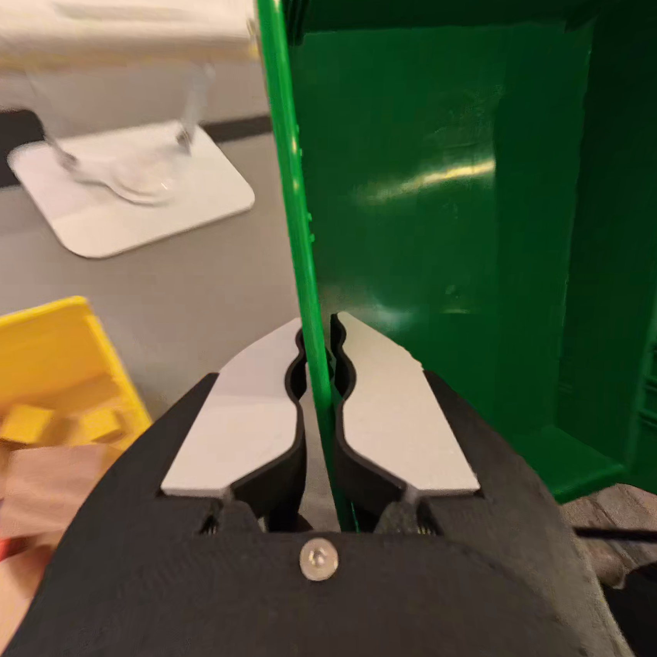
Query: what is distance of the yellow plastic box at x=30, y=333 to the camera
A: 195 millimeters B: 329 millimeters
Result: A
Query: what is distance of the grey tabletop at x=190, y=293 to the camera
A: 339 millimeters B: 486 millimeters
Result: A
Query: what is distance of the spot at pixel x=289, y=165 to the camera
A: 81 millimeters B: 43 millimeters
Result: A
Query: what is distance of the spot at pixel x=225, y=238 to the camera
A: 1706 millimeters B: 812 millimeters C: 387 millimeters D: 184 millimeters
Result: C
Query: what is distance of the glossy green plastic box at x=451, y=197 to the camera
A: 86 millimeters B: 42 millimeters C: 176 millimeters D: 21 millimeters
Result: C
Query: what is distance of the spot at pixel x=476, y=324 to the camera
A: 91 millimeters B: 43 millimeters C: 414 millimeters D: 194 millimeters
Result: D
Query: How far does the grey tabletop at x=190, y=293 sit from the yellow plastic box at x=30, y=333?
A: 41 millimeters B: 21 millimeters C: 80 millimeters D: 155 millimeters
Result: D
